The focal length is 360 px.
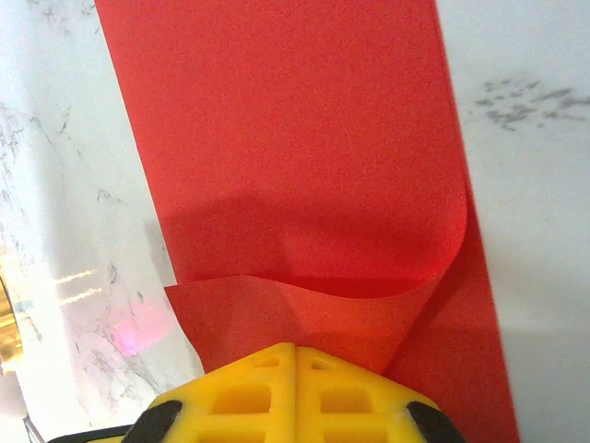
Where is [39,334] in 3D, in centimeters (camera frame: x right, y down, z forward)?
(-23.4, 10.0, 32.8)

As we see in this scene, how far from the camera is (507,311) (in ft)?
0.19

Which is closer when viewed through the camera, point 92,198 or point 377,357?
point 377,357

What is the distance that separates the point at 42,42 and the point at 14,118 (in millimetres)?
84

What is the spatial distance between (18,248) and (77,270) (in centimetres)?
14.5

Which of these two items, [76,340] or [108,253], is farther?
[76,340]

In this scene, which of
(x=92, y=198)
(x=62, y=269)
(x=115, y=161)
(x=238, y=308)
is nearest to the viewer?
(x=238, y=308)

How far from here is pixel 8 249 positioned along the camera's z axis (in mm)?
329

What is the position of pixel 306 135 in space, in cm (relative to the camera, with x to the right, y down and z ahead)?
(0.2, -1.8, 7.5)

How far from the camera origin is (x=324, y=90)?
6.9 cm

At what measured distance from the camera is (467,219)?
0.06 metres

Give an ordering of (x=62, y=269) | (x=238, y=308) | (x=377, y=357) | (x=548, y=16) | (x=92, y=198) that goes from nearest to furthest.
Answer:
(x=548, y=16) < (x=377, y=357) < (x=238, y=308) < (x=92, y=198) < (x=62, y=269)

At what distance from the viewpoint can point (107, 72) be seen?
125 mm

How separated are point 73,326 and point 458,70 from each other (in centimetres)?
27.0

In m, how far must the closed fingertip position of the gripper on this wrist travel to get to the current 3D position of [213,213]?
0.05

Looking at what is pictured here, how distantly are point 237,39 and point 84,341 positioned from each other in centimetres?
22.4

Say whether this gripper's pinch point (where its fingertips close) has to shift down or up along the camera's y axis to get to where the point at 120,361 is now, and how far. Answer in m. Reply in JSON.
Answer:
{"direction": "down", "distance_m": 0.037}

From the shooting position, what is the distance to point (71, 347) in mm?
259

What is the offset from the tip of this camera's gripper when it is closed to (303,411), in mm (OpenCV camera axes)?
(1, -5, -32)

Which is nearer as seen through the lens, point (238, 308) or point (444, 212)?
point (444, 212)

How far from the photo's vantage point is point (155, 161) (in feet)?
0.39

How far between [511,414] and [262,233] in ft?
0.20

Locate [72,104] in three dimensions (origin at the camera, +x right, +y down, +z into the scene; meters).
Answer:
(-0.095, -0.051, 0.153)

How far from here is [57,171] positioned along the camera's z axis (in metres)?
0.19

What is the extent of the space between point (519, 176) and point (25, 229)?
31.5 cm

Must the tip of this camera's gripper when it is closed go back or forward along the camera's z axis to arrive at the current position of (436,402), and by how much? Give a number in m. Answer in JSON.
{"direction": "back", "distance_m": 0.025}

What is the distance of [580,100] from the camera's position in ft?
0.15
